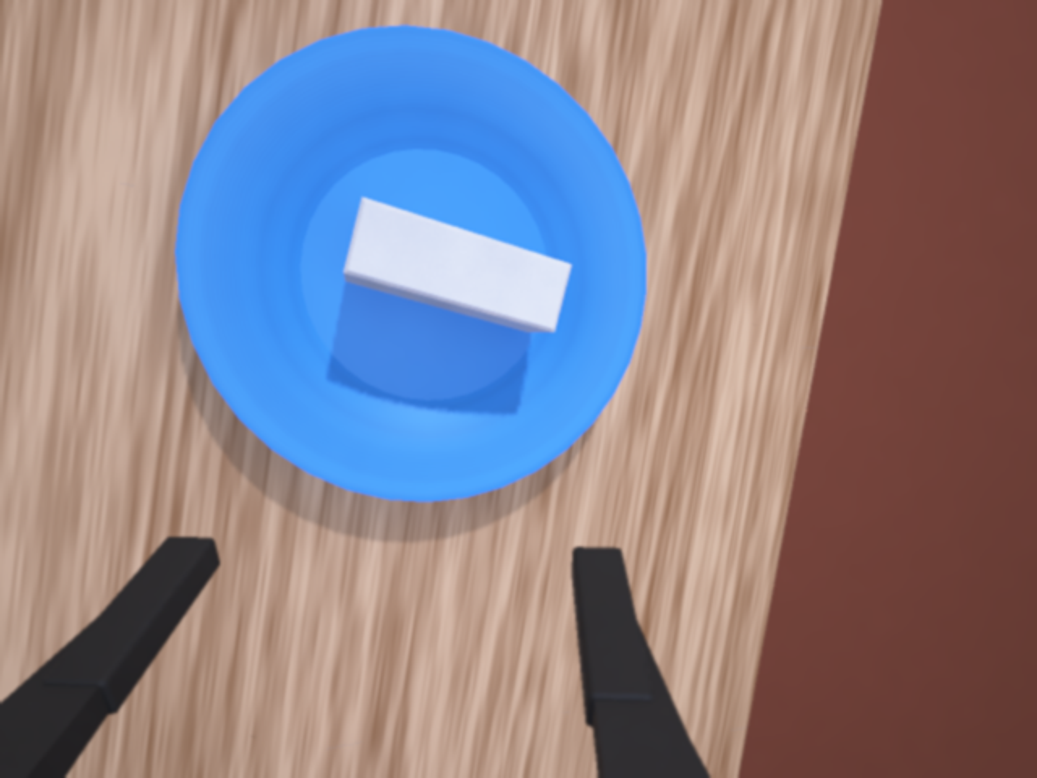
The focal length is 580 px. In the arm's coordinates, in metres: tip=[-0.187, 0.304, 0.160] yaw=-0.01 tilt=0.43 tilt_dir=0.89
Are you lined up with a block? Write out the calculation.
Block: at (454, 269)
Spot straight below the gripper: (375, 445)
Error right in the picture ≈ 0.025 m
Error up in the picture ≈ 0.065 m
Picture right, in the arm's axes = (cos(yaw), sin(yaw)) = (cos(-0.01), sin(-0.01)) = (1.000, -0.010)
Picture up, in the arm's axes = (-sin(yaw), cos(yaw)) = (0.010, 1.000)
Move = error right × picture right + error up × picture up = 0.025 × (1.000, -0.010) + 0.065 × (0.010, 1.000) = (0.026, 0.065) m
New position = tip + move = (-0.187, 0.304) + (0.026, 0.065) = (-0.161, 0.369) m
Distance to move = √(0.026² + 0.065²) = 0.070 m
Lined up (within 0.02 m)? 0.070 ≥ 0.02, so no
